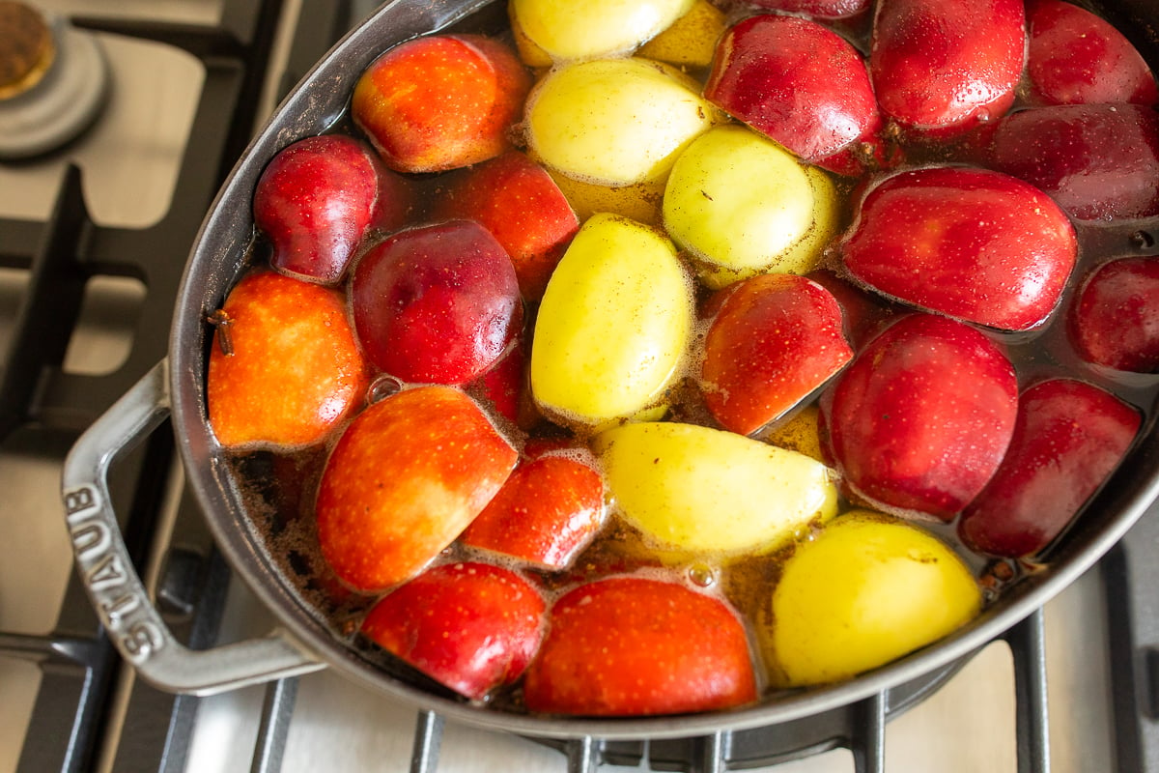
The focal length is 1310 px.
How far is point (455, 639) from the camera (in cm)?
39.0
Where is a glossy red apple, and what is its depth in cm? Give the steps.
Location: (639, 652)
Edge pixels: (535, 657), (747, 650)
Apparent span = √((747 − 535)² + (657 − 650)²) = 212 px
Real span ≈ 6.3 cm
Depth = focal length × real span / apparent span = 1310 × 6.3 / 212 = 38.9 cm
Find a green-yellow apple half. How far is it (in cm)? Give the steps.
Location: (712, 489)
Edge pixels: (605, 469), (834, 512)
Apparent span = √((834 − 605)² + (512 − 469)²) = 233 px
Real span ≈ 7.4 cm
Depth = focal length × real span / apparent span = 1310 × 7.4 / 233 = 41.6 cm
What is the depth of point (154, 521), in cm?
49.1
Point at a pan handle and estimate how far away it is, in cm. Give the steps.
Location: (124, 580)
Edge pixels: (87, 431), (212, 691)
Apparent span = √((212 − 87)² + (691 − 431)²) = 288 px
Real span ≈ 8.4 cm
Depth = focal length × real span / apparent span = 1310 × 8.4 / 288 = 38.2 cm
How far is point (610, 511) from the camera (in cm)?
42.7
